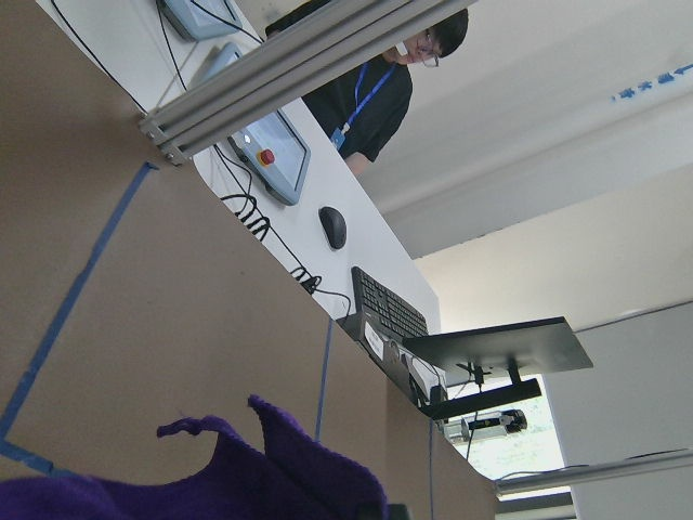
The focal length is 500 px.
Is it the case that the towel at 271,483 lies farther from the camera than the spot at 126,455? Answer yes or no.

No.

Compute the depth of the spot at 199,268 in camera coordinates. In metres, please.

The camera is 0.613 metres from the spot at 199,268.

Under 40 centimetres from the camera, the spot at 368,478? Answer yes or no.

Yes.

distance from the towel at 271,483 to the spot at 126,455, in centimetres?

Approximately 31.2 centimetres.

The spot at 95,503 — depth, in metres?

That's 0.195 metres.

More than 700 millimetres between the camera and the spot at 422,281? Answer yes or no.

Yes.

